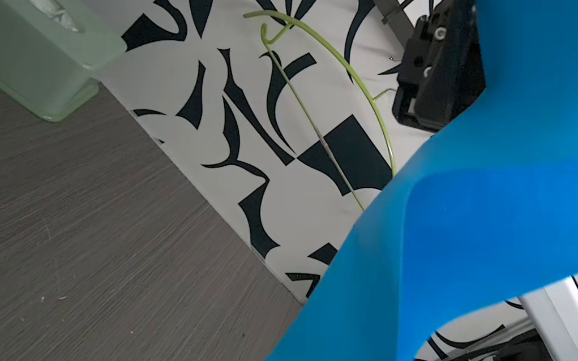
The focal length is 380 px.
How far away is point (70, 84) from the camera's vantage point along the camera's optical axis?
0.592 metres

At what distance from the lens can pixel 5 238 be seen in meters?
0.498

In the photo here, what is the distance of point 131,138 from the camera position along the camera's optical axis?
710 millimetres

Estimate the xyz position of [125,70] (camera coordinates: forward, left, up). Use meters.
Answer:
(0.789, 0.278, 0.184)

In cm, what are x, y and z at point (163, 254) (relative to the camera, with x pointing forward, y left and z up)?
(62.6, 17.4, -10.4)

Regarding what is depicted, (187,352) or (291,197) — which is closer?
(187,352)

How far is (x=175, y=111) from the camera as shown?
2.586 feet

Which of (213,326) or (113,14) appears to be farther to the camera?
(113,14)

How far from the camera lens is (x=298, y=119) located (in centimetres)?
71.7

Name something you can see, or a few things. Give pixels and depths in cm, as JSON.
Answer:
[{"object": "pale green tissue box", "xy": [4, 25], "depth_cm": 56.1}]

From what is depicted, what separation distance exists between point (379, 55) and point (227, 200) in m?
0.405

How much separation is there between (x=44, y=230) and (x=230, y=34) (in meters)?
0.387

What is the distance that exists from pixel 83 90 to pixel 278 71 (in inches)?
11.35

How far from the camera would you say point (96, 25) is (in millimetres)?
645

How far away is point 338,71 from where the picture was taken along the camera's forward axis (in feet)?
2.183

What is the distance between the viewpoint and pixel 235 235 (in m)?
0.758

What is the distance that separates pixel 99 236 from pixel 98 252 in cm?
2.3

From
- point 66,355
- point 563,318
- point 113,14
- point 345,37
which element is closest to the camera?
point 563,318
